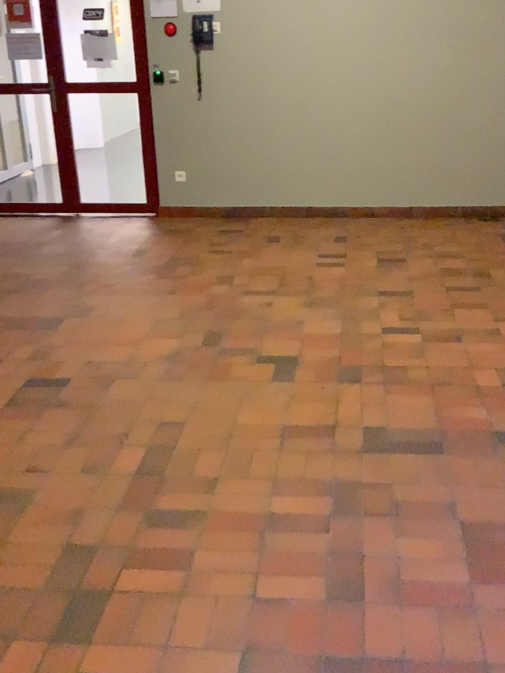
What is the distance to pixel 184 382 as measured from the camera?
3.61 meters

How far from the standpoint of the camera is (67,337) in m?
4.20

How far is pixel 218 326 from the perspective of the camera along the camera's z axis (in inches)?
168

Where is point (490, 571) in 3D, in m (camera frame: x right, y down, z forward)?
(0.69, 0.68, 2.33)

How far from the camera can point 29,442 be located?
3.14m

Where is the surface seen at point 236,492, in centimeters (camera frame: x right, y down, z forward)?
(-5, 53, 278)

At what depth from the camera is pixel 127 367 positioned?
379 cm

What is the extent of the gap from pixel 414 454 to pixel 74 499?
1.22m

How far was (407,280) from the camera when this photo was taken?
487cm

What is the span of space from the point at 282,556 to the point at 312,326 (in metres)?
1.94

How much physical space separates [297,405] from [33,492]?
1118 mm

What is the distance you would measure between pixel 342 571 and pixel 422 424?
0.98 meters

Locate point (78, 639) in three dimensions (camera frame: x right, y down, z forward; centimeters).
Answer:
(-45, 79, 215)

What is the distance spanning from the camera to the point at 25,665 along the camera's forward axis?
2.06 meters

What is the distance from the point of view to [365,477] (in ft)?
9.30

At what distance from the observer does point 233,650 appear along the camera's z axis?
2.08 metres
